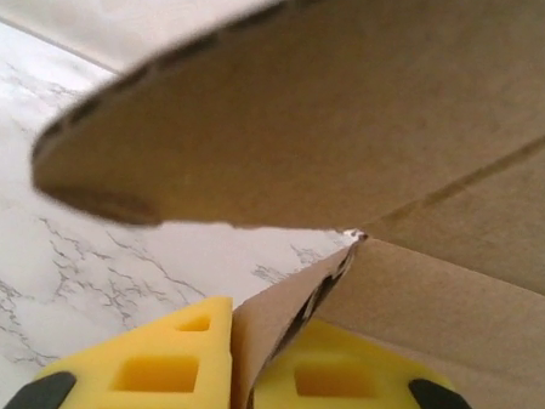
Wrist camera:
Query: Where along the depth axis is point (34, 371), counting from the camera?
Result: 22.7 centimeters
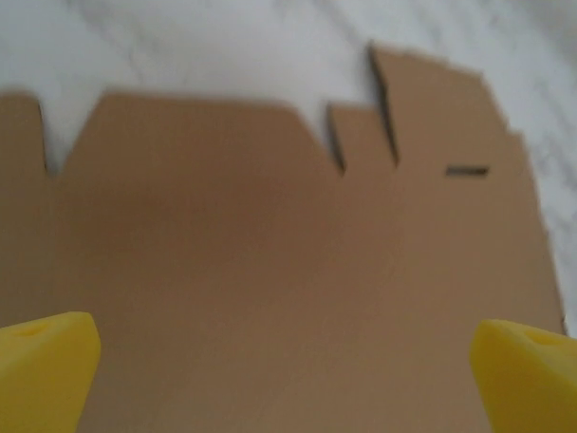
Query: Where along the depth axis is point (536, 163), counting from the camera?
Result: 39.4 centimeters
